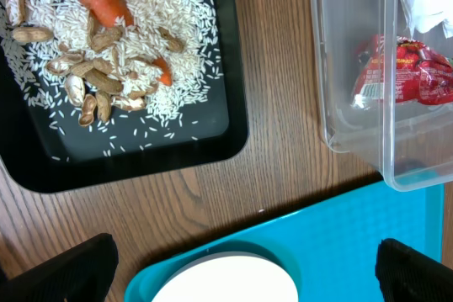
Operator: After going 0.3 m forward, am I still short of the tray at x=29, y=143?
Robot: nope
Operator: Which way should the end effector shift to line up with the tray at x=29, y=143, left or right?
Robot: left
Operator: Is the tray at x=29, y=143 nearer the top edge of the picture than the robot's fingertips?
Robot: yep
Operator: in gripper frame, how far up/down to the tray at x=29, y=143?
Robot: down by 0.020 m
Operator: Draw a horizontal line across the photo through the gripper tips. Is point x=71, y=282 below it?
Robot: yep
